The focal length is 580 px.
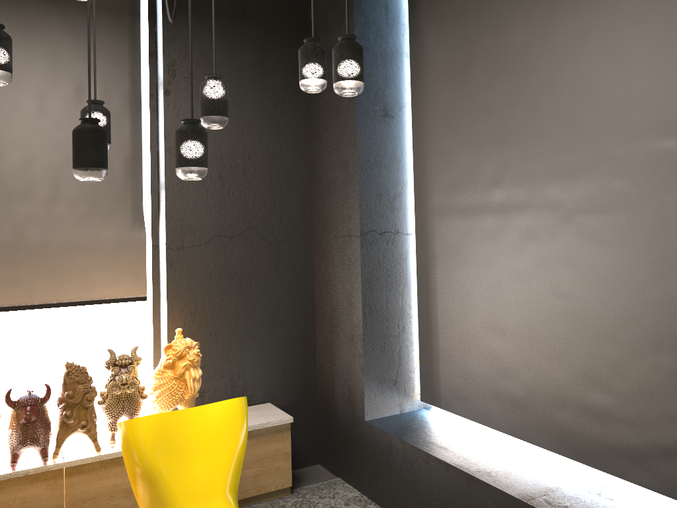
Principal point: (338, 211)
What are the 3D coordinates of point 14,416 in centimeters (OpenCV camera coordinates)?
(-171, 108, 309)

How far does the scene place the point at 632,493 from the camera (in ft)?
8.82

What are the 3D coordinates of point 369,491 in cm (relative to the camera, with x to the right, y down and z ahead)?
(20, 181, 379)

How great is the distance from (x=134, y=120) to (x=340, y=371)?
227 cm

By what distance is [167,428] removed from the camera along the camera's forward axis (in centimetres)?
283

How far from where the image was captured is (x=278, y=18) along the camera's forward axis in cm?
440

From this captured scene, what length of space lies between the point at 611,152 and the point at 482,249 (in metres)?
0.99

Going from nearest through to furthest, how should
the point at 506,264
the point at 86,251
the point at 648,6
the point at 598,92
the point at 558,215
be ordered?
1. the point at 648,6
2. the point at 598,92
3. the point at 558,215
4. the point at 506,264
5. the point at 86,251

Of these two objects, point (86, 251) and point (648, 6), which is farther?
point (86, 251)

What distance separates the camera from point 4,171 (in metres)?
3.67

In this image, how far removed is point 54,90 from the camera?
3.83 metres

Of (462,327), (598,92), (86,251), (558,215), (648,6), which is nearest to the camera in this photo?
(648,6)

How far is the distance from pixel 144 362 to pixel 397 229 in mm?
2100

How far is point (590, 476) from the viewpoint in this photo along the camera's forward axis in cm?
289

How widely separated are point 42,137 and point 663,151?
3.55m

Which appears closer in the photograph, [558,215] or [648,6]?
[648,6]

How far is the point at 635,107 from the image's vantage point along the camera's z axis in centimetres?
262

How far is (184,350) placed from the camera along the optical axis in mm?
3461

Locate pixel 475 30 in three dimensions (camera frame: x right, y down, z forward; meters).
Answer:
(0.82, -1.09, 3.51)

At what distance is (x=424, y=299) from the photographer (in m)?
3.96

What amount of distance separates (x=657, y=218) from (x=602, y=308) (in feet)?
1.67

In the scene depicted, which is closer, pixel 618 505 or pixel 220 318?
pixel 618 505

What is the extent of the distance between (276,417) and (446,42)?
2679 millimetres
